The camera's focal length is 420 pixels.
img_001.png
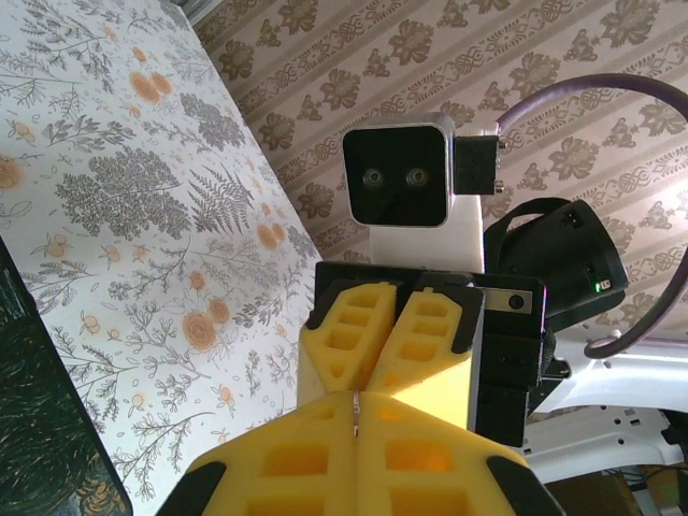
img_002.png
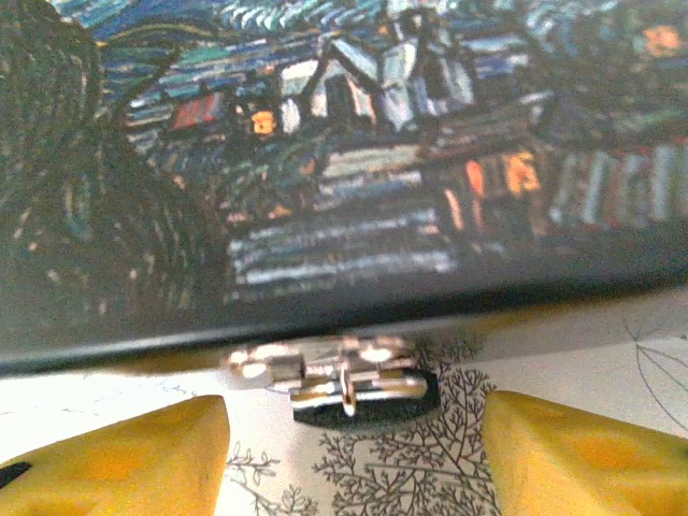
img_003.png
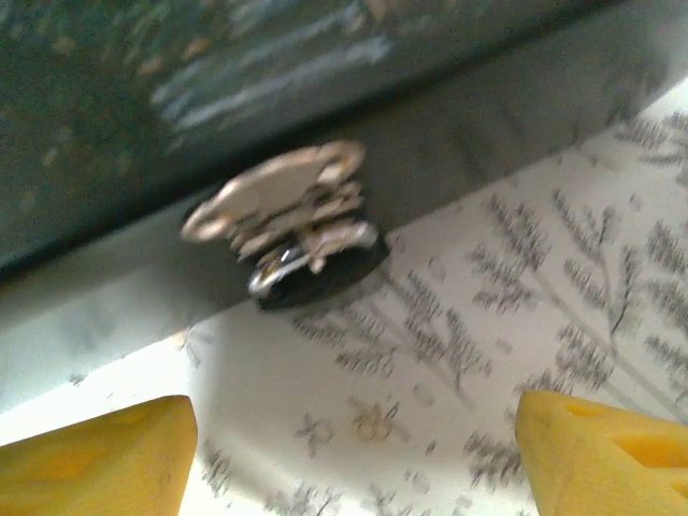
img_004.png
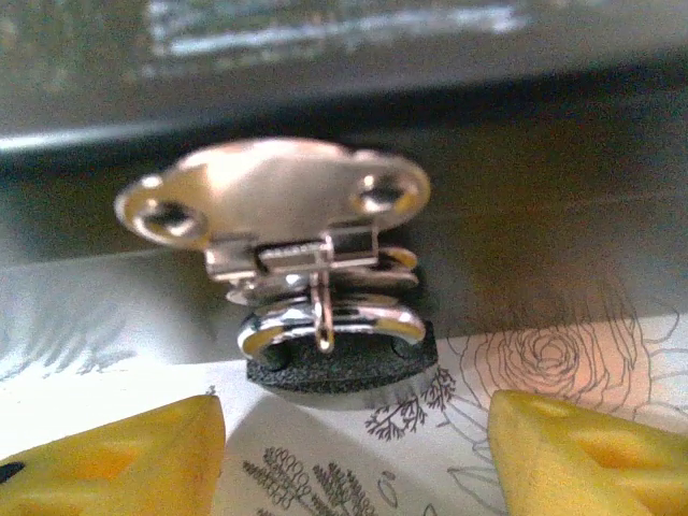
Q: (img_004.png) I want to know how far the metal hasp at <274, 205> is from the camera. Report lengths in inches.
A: About 1.9 inches.
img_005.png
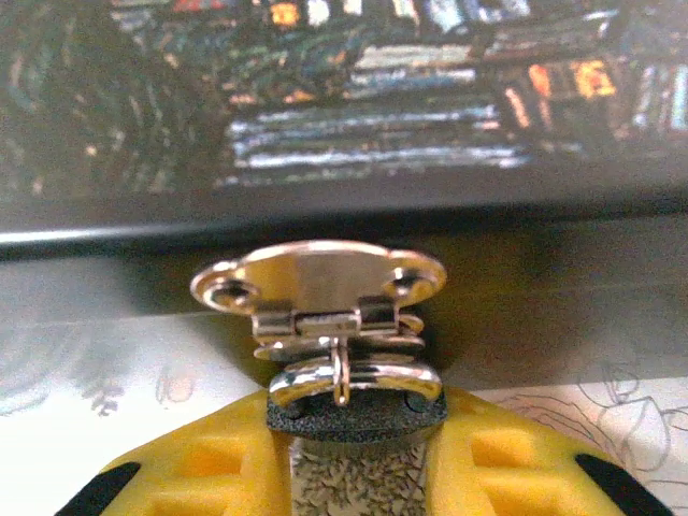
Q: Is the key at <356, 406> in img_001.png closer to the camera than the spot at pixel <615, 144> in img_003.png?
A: Yep.
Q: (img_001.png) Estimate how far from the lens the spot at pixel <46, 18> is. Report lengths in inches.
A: About 16.1 inches.
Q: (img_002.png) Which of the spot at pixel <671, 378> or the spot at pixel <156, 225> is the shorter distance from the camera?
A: The spot at pixel <156, 225>.
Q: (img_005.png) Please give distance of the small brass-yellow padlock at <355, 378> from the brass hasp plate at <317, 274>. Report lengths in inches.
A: About 1.0 inches.
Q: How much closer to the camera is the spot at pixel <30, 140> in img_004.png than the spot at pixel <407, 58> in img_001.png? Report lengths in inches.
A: 24.6 inches.
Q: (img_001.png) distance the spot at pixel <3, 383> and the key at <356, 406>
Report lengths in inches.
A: About 6.9 inches.
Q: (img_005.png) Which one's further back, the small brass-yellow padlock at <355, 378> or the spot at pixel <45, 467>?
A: The spot at pixel <45, 467>.
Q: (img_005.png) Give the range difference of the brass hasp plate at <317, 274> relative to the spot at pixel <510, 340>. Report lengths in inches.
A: About -1.0 inches.
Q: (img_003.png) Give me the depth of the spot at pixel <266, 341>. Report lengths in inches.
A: About 4.9 inches.
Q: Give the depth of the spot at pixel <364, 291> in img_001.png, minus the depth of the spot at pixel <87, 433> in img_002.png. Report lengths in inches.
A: 3.2 inches.
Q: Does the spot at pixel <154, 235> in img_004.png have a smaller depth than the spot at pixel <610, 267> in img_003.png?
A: Yep.
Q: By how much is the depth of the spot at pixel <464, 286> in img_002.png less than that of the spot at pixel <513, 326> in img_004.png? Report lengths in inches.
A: 1.8 inches.
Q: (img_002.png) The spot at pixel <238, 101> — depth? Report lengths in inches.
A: About 2.4 inches.
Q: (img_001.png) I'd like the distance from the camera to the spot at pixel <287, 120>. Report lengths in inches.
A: About 29.2 inches.
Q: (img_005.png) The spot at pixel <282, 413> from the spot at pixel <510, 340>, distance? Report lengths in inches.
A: About 1.7 inches.
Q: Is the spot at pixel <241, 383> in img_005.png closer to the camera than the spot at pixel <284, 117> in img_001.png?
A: Yep.
